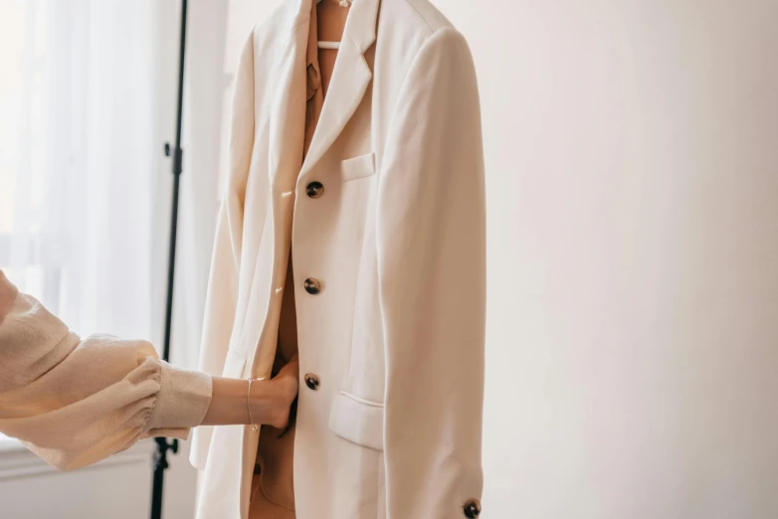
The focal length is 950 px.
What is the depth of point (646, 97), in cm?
139.2
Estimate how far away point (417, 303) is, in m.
1.187
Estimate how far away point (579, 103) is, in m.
1.509
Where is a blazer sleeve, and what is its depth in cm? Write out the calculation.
Pixel: (228, 242)
Edges: (201, 468), (252, 33)
Size in pixels = sqrt((252 - 201)^2 + (468 - 33)^2) = 438 px
Actual size: about 67.6 cm
Depth = focal length * actual size / size in pixels = 950 * 67.6 / 438 = 146.6 cm
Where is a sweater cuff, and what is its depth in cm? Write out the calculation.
Pixel: (181, 399)
Edges: (161, 428), (198, 371)
Size in pixels = sqrt((198 - 161)^2 + (428 - 371)^2) = 68 px
Actual size: about 8.3 cm
Depth = focal length * actual size / size in pixels = 950 * 8.3 / 68 = 116.0 cm
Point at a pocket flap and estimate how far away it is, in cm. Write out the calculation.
Pixel: (358, 421)
Edges: (333, 401), (383, 440)
Size in pixels = sqrt((383 - 333)^2 + (440 - 401)^2) = 63 px
Actual size: about 8.1 cm
Depth = focal length * actual size / size in pixels = 950 * 8.1 / 63 = 122.1 cm
